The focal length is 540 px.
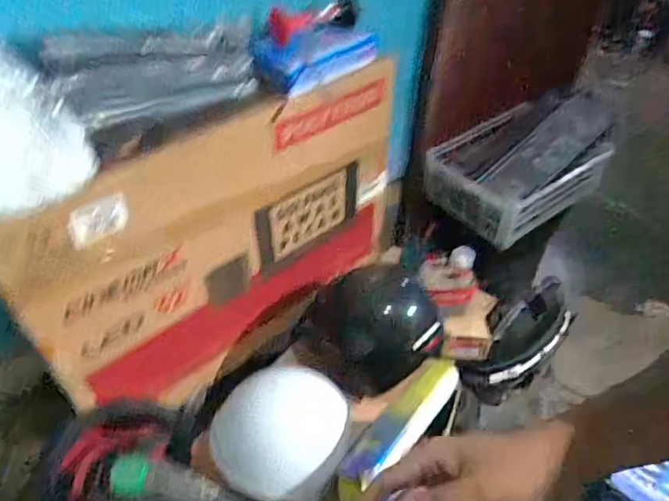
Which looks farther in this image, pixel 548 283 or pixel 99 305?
pixel 548 283

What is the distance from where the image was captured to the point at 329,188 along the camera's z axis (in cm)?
109.0

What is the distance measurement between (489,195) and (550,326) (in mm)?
356

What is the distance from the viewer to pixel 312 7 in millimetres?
902

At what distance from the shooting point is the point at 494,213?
1.406 m

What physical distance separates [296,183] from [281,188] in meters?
0.031

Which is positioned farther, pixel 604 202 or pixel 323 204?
pixel 604 202

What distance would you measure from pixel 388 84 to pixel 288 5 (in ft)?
0.905

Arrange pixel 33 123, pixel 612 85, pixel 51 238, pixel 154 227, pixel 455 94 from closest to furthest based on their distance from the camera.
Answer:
pixel 33 123, pixel 51 238, pixel 154 227, pixel 455 94, pixel 612 85

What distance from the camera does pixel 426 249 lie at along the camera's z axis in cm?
145.0

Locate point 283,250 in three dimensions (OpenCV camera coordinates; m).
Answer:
(-0.109, 0.001, 1.142)

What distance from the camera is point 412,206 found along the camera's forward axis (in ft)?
4.598

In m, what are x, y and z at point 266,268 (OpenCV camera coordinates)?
(-0.148, 0.040, 1.156)

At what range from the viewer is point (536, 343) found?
1.279m

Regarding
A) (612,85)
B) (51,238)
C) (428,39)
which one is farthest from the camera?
(612,85)

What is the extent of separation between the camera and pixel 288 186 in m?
1.037

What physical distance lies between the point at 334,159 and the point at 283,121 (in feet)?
0.614

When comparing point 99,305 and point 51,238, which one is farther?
point 99,305

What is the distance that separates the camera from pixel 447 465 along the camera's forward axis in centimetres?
38.4

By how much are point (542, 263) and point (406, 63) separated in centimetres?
71.3

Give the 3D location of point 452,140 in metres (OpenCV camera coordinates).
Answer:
(0.313, -0.291, 1.425)

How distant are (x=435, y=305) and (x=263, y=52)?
2.075 feet

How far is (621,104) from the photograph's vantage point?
143.7 centimetres
